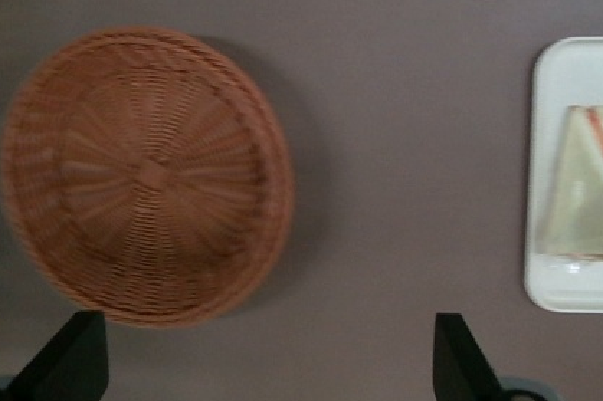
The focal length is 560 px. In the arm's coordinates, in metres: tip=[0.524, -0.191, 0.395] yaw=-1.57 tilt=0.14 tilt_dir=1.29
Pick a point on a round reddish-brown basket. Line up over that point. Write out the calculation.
Round reddish-brown basket: at (147, 174)
Going straight down, the gripper lands at: (355, 145)
Offset right in the picture ≈ -0.211 m
Offset up in the picture ≈ -0.031 m
Picture right, in the arm's axes = (cos(yaw), sin(yaw)) = (cos(-1.57), sin(-1.57)) = (0.001, -1.000)
Picture up, in the arm's axes = (-sin(yaw), cos(yaw)) = (1.000, 0.001)
Move = offset right × picture right + offset up × picture up = -0.211 × (0.001, -1.000) + (-0.031) × (1.000, 0.001) = (-0.031, 0.211) m
Target = tip + move = (0.524, -0.191) + (-0.031, 0.211) = (0.493, 0.020) m
Length of the move = √((-0.031)² + 0.211²) = 0.213 m
Lined up to begin with (within 0.02 m)? 0.213 ≥ 0.02, so no
